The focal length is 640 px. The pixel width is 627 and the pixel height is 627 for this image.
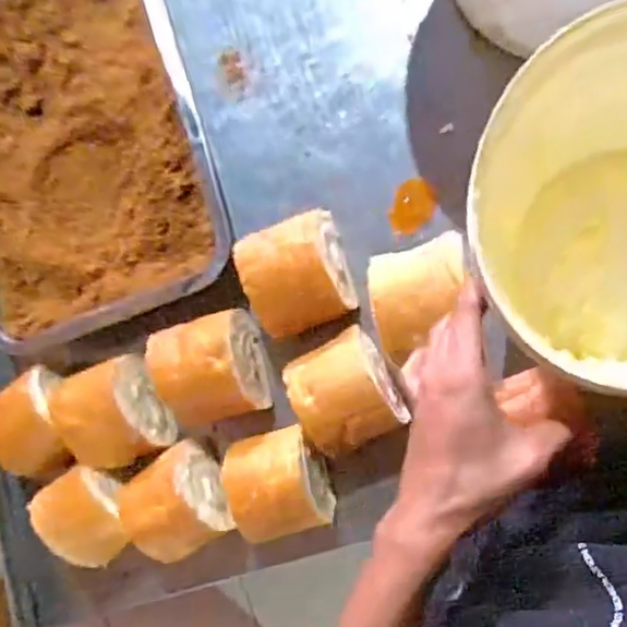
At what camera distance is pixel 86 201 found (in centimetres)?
66.7

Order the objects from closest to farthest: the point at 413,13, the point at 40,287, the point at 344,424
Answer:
the point at 344,424 → the point at 413,13 → the point at 40,287

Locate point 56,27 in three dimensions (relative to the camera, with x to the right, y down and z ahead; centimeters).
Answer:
(-21.4, -23.5, 68.6)

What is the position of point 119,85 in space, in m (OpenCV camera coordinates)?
(-0.152, -0.177, 0.631)

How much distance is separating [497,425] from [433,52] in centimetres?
35.0

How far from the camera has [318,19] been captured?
2.031 feet

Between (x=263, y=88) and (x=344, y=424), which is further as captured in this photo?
(x=263, y=88)

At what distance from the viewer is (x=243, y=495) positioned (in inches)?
20.44

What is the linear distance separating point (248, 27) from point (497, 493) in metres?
0.477

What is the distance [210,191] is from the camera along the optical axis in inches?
23.44

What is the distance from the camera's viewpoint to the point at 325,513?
53.2 centimetres

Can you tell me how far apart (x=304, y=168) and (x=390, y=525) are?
1.180 ft

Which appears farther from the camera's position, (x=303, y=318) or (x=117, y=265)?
(x=117, y=265)

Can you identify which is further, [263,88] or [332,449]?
[263,88]

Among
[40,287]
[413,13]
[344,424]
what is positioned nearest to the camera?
[344,424]

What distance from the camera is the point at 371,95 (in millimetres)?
594

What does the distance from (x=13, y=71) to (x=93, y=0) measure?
0.098m

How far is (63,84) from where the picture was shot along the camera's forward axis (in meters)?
0.676

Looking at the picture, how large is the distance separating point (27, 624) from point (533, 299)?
1.982 ft

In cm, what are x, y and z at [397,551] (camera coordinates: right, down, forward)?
(4.7, 13.3, 33.7)

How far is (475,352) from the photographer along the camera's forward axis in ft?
1.155

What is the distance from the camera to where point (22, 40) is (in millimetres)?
697

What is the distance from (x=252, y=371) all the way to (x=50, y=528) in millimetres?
238
